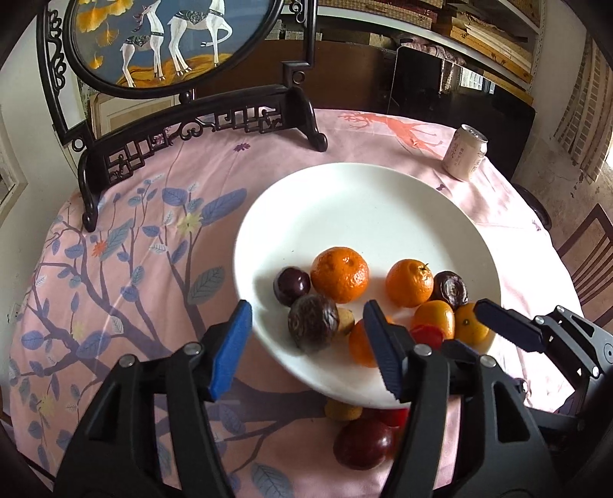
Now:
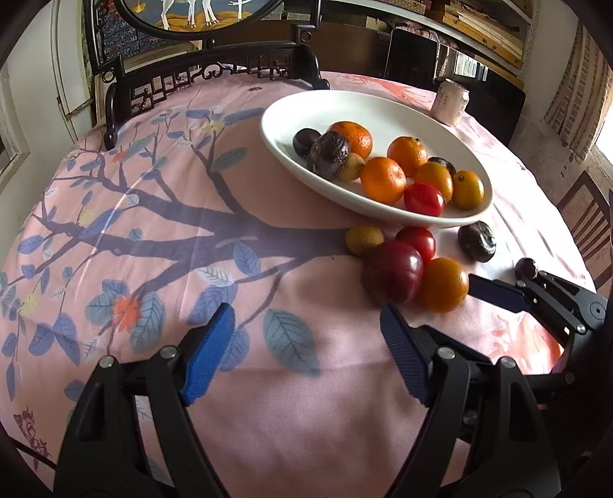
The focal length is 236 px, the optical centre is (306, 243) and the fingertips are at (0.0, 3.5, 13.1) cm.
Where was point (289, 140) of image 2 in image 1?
[271, 273]
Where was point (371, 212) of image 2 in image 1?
[350, 400]
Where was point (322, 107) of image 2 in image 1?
[315, 194]
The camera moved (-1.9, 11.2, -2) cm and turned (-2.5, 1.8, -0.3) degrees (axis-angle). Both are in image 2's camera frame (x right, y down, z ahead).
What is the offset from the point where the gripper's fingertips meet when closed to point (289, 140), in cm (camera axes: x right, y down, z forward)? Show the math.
Same point in image 1: (271, 273)
Lens distortion: small
Corrected for the turn = (271, 273) rotated by (2.5, -1.8, 0.3) degrees = (263, 263)
Disparity in y = 263 - 140 = 123 px
Pixels from centre = 263 - 243 = 20 px
Depth = (focal length * move down - pixels from centre * move ahead) / disparity = (236 * 11.2 - 20 * (-2)) / 123 = (2643.2 - (-40)) / 123 = 2683.2 / 123 = 21.8 cm
Right of the camera: about -1.7 cm
Down from the camera: about -10.3 cm
Offset = (right, down, depth) - fingertips = (-1.7, -10.3, 21.8) - (0.0, 3.5, 13.1) = (-1.7, -13.8, 8.7) cm
Between the fingers? no
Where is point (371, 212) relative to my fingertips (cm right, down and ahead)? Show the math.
Same point in image 1: (350, 400)
Lens distortion: too large to triangulate
Depth by eye: about 15.0 cm
Right of the camera: about 4.3 cm
Down from the camera: about -2.0 cm
Offset = (right, down, depth) - fingertips = (4.3, -2.0, 15.0) - (0.0, 3.5, 13.1) = (4.3, -5.5, 1.9) cm
Between the fingers? no
